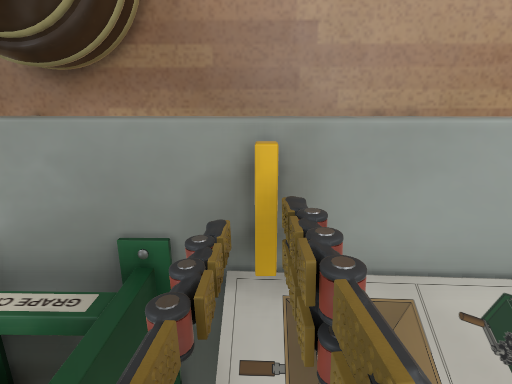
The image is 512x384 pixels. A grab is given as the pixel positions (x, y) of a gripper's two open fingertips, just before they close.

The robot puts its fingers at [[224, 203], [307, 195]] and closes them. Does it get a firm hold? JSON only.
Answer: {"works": true}

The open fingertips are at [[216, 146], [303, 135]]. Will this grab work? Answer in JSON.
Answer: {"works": false, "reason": "off_balance"}

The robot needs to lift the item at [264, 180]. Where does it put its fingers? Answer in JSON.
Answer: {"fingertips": [[241, 201], [289, 202]]}

